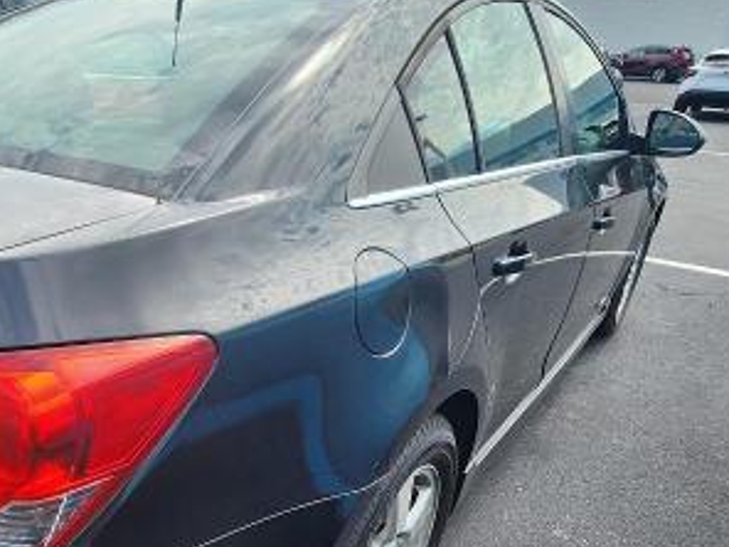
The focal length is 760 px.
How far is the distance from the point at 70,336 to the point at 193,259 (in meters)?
0.26

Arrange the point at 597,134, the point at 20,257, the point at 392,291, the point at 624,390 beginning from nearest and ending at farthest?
1. the point at 20,257
2. the point at 392,291
3. the point at 597,134
4. the point at 624,390

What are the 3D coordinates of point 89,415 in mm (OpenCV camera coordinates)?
(-363, 184, 954)

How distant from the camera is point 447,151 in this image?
78.2 inches

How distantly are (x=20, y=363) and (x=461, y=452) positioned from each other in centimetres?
149

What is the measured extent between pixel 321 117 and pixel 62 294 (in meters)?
0.75

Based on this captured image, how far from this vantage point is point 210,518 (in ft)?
3.76

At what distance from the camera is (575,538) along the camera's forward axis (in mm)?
2724

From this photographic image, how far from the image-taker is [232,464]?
117 centimetres

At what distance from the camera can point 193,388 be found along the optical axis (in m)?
1.09

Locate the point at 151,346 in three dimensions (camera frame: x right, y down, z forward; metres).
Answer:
(-0.30, 0.10, 1.04)

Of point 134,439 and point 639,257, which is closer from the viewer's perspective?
point 134,439

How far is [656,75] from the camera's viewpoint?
35585mm

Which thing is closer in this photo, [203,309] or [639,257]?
[203,309]

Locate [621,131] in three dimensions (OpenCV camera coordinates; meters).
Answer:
(1.01, -0.55, 3.54)

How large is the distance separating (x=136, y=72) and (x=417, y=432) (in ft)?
3.42

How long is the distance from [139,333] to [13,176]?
519 mm

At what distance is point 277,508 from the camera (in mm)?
1278

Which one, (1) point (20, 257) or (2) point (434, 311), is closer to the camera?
(1) point (20, 257)

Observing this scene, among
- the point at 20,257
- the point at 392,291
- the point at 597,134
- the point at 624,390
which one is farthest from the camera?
the point at 624,390

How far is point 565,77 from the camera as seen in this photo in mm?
2973

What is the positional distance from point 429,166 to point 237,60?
497 mm

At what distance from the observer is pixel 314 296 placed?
133cm
